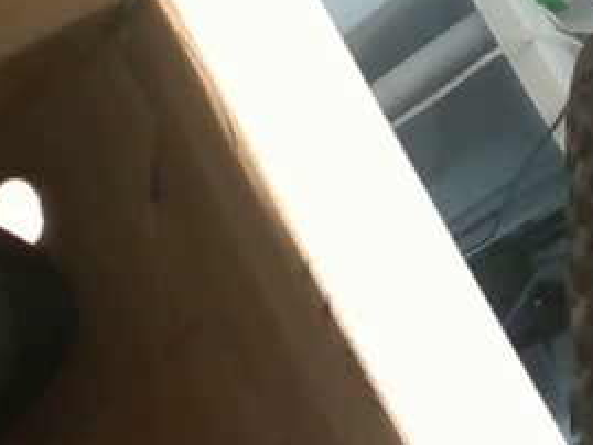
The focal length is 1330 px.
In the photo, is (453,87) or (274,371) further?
(453,87)

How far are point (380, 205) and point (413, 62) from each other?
730mm

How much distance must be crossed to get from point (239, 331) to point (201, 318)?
14 millimetres

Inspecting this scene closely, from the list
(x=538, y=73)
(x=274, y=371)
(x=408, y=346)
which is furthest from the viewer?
(x=538, y=73)

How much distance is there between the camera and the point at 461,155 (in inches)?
69.84

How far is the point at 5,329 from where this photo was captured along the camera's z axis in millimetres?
382

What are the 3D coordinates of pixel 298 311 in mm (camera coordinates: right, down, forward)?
(1, 26, 385)

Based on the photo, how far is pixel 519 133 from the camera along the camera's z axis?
180.7cm

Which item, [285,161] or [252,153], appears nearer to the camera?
[252,153]

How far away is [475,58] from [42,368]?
112.5cm

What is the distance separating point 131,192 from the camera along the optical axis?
41.5 centimetres

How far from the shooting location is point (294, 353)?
387 mm

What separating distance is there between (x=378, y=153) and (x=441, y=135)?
32.20 inches

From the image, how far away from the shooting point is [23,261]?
40.8cm

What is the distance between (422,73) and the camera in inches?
58.82

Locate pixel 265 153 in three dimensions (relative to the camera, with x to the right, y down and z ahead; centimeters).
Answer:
(-1.7, -3.7, 71.7)

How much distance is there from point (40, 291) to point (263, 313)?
6.9 centimetres

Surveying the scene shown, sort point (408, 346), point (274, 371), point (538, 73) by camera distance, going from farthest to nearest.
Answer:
point (538, 73), point (408, 346), point (274, 371)

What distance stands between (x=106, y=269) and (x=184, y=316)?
3.2 centimetres

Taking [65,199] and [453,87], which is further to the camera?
[453,87]

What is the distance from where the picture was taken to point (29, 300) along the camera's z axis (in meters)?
0.399

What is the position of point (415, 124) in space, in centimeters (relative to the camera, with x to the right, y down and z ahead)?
(13.7, -11.3, 153.8)

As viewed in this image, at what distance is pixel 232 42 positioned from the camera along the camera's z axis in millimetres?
758
